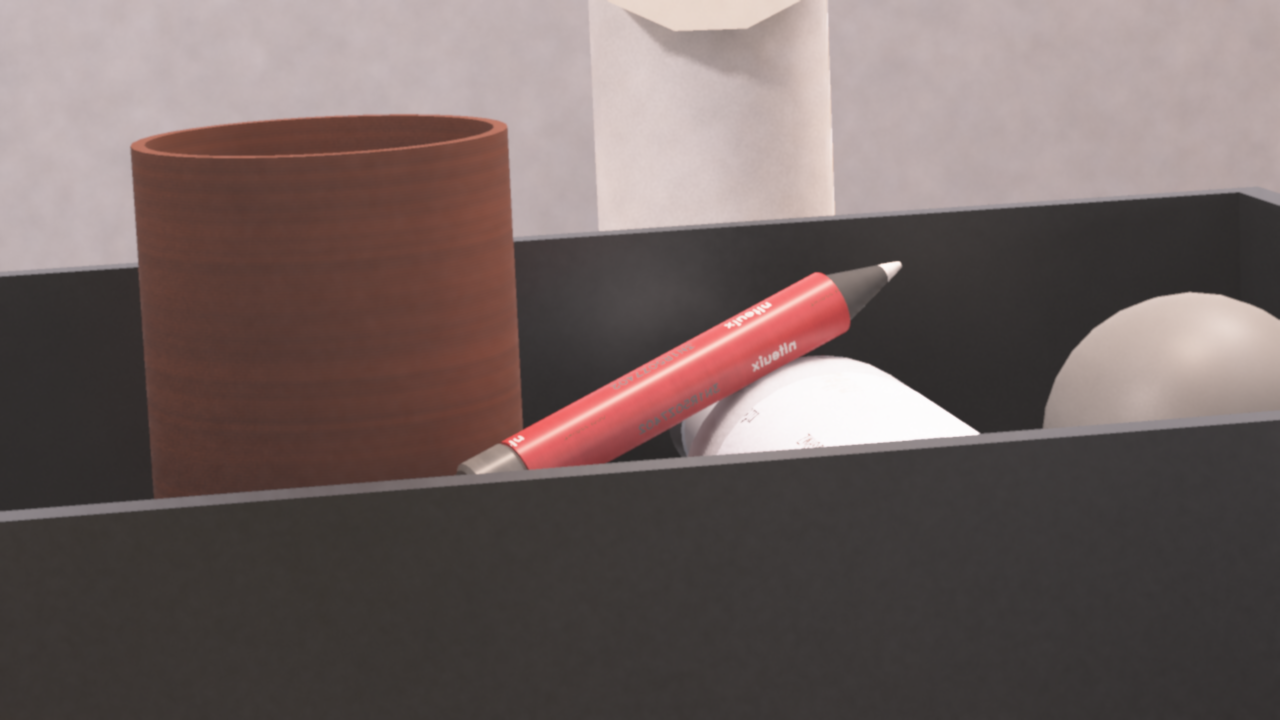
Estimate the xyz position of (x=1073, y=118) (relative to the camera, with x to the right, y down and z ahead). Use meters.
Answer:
(0.499, -0.278, 4.117)

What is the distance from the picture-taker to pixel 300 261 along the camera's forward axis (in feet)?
2.439

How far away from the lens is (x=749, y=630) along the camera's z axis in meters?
0.609

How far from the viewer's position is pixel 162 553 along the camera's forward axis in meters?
0.589

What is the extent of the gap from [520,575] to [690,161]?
1.245ft

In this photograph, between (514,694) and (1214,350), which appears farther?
(1214,350)

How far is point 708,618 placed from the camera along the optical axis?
1.994ft

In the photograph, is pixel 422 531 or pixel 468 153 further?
pixel 468 153

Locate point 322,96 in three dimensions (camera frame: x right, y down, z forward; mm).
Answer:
(-349, -290, 3928)

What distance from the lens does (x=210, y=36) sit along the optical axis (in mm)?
3891

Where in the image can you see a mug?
[325,300]

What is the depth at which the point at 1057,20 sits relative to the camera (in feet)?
13.434

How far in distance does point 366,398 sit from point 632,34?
0.246 metres

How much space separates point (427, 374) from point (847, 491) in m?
0.168

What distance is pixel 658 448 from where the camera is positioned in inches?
35.58

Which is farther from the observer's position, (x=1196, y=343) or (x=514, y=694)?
(x=1196, y=343)

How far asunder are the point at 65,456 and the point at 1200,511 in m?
0.350

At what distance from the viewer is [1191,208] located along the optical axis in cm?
91.9
